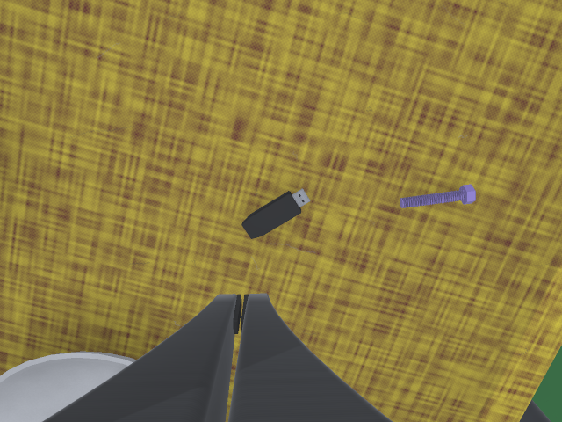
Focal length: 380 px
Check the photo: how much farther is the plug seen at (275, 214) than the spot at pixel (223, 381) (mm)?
121 mm
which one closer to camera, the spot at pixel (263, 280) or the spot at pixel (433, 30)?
the spot at pixel (433, 30)
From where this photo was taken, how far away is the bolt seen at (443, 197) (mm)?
203 mm
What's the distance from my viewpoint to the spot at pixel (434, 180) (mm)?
208 mm
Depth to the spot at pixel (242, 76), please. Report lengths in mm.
195 mm
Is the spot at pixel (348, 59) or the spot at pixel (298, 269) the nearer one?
the spot at pixel (348, 59)
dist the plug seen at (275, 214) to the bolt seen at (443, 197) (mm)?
91 mm
